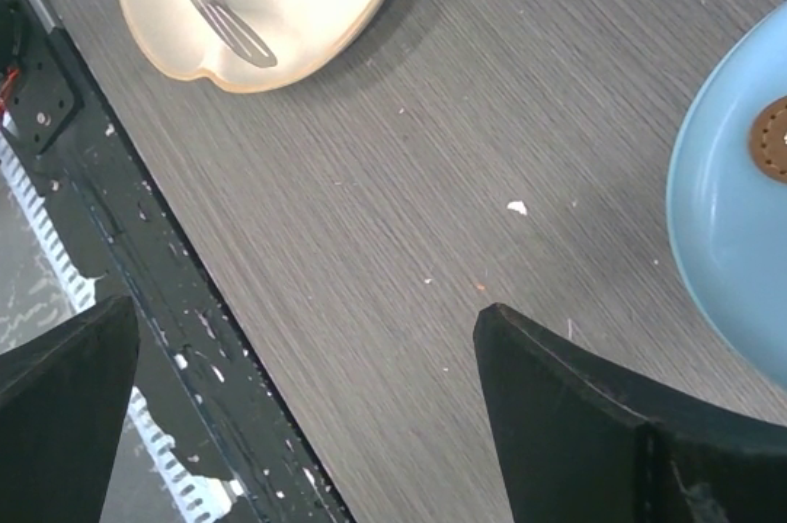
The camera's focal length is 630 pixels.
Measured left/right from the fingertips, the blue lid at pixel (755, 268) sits 0.10 meters right.
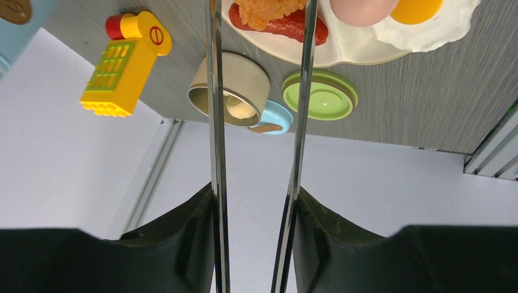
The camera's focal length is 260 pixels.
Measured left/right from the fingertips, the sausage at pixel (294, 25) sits 0.03 meters right.
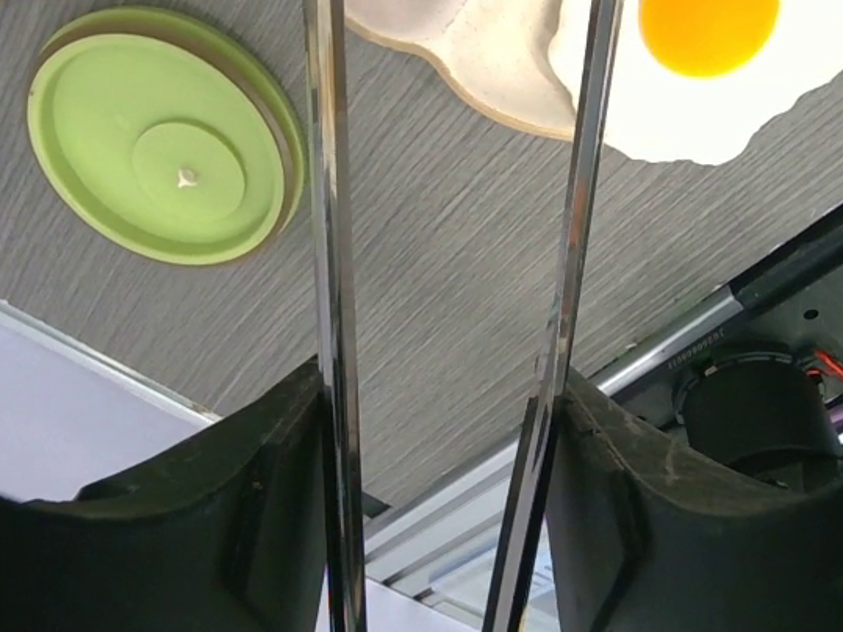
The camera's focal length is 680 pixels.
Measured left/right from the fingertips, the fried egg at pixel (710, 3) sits 0.08 meters right.
